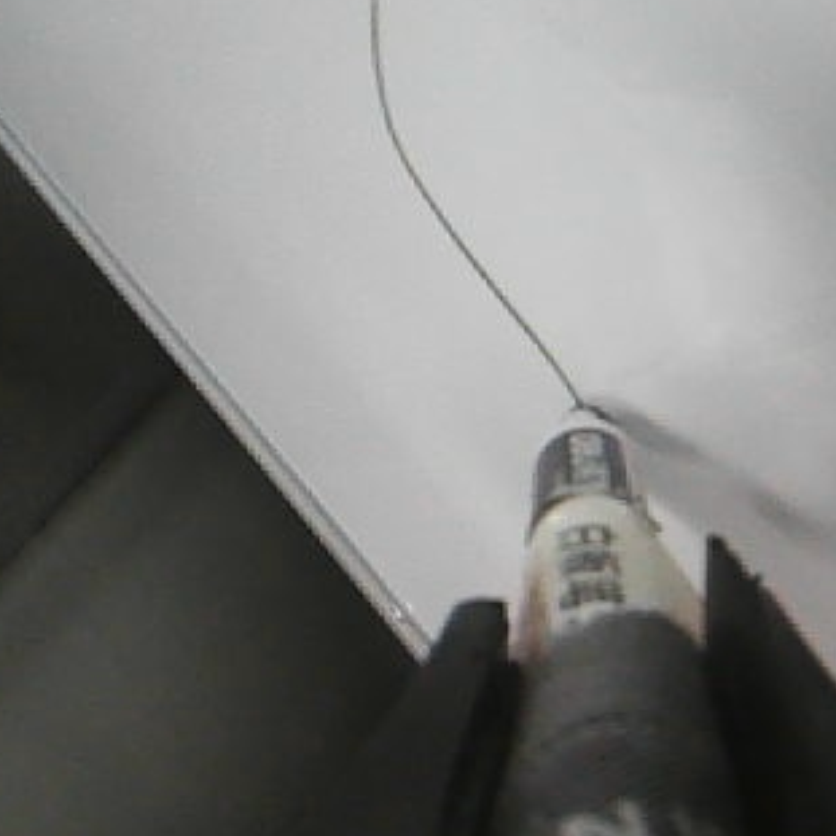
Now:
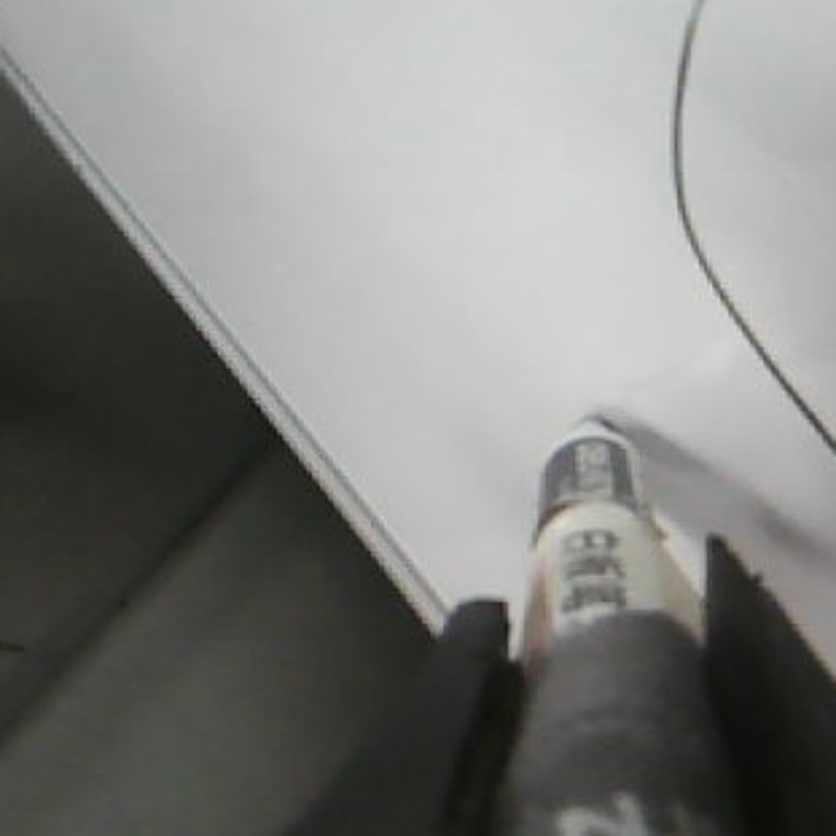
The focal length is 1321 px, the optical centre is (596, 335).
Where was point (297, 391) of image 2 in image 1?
[170, 305]
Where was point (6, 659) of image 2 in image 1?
out of view
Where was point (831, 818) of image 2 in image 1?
on the gripper
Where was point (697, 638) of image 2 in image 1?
on the gripper
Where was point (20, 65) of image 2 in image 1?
out of view
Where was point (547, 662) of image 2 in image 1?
on the gripper
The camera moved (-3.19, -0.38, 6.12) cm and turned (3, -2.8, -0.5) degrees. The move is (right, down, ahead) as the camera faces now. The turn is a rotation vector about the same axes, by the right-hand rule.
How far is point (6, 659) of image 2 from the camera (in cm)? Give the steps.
Same point in image 1: out of view, so can't triangulate
Depth ≈ 119.8 cm
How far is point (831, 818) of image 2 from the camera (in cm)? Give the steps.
Same point in image 1: it moves with the camera, so can't triangulate
Depth ≈ 7.7 cm
